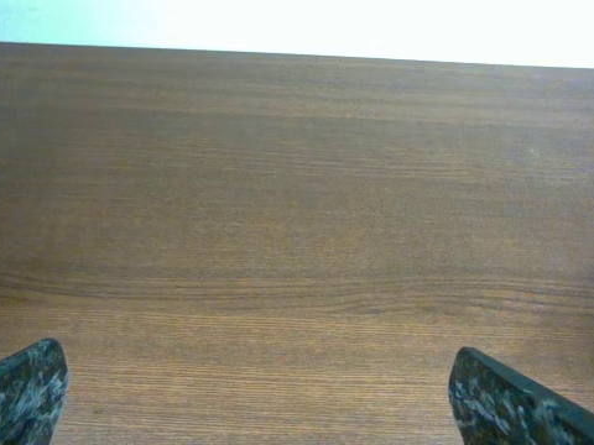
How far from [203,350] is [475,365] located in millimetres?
287

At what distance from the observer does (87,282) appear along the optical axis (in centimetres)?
36.2

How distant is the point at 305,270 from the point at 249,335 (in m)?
0.09

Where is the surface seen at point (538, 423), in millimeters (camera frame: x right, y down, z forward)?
(41, 35, 72)

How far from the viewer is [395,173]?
487mm

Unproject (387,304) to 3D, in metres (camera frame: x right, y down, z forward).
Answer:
(0.085, 0.077, 0.385)

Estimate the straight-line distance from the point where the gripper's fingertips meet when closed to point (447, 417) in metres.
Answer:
0.30

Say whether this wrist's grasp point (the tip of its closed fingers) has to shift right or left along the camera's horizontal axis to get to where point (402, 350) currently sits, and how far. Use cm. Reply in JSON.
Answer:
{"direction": "right", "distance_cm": 10.0}

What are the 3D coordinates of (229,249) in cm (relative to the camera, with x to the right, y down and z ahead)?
(-6.8, 2.7, 40.1)

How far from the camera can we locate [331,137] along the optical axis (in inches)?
20.19

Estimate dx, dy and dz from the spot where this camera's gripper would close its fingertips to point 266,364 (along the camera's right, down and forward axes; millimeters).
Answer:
(-18, 86, 244)

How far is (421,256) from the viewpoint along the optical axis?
0.42m

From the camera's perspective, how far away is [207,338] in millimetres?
345

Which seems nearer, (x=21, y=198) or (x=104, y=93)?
(x=21, y=198)

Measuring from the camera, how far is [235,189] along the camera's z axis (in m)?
0.45

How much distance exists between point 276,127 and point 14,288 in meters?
0.34

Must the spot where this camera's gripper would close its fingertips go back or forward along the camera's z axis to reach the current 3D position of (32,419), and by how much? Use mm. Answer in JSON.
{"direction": "back", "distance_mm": 18}

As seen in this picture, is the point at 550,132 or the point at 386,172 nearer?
the point at 386,172

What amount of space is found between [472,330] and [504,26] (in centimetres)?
46.5

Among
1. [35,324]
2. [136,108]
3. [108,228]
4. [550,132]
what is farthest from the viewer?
[550,132]

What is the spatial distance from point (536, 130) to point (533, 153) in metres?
0.05

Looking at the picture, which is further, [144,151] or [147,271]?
[144,151]

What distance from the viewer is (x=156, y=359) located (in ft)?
1.08

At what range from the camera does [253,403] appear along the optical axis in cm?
31.9

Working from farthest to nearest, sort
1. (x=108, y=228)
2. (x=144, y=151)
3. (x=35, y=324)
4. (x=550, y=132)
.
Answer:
(x=550, y=132)
(x=144, y=151)
(x=108, y=228)
(x=35, y=324)

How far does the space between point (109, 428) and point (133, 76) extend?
45.3 centimetres

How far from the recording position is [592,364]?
0.37 meters
